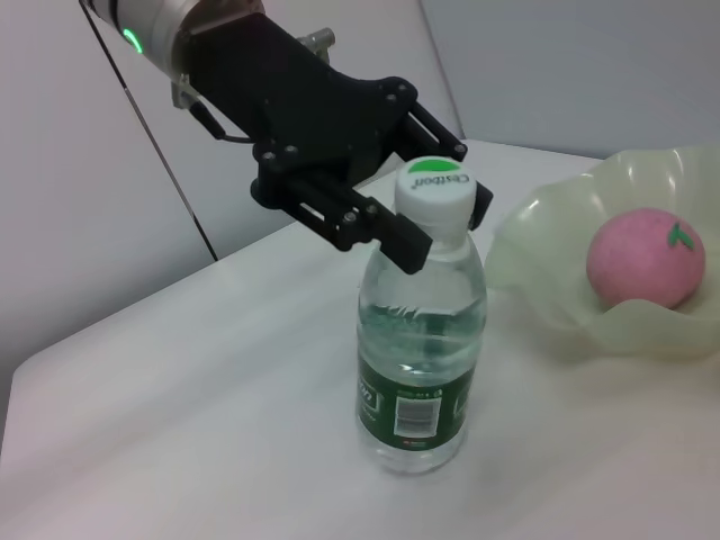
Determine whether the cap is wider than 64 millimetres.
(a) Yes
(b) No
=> (b) No
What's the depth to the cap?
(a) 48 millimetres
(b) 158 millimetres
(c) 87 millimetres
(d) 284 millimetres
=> (d) 284 millimetres
